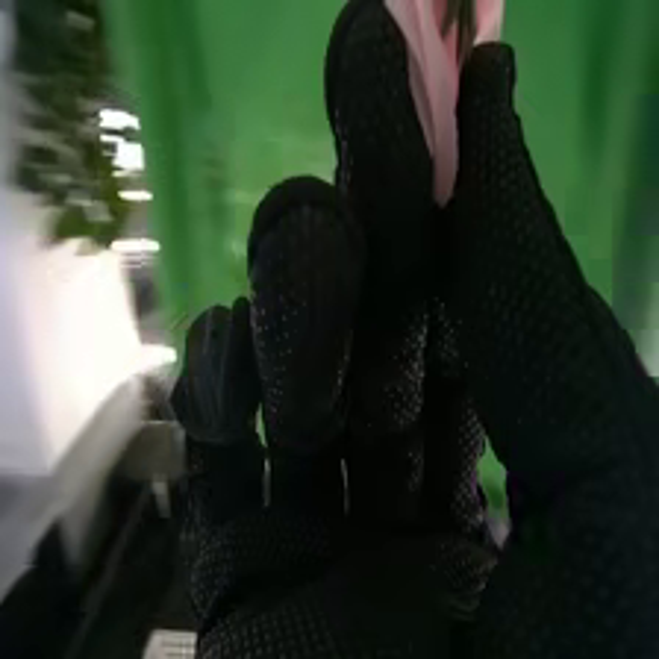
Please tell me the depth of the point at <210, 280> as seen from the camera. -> 1.27 meters
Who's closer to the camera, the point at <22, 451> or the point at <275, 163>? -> The point at <275, 163>
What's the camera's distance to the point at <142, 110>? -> 1.13 meters
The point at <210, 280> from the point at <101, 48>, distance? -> 2.09 meters
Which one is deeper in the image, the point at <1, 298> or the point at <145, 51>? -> The point at <1, 298>
